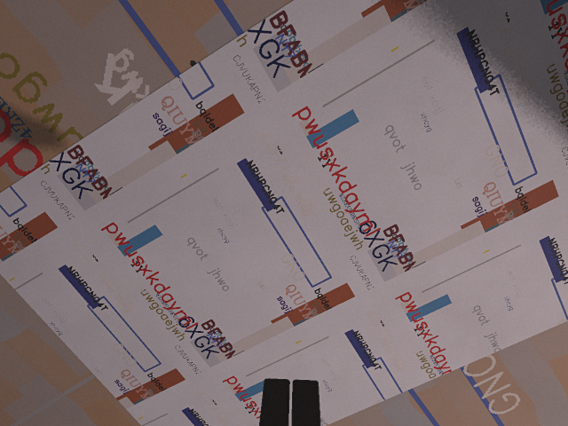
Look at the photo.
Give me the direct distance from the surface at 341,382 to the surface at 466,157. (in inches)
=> 5.6in
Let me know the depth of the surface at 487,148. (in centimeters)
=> 18.0cm
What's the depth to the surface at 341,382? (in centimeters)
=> 22.5cm
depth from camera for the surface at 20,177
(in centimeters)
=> 18.5cm
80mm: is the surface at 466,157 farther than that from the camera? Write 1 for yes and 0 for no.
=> 1
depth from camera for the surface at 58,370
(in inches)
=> 8.8in
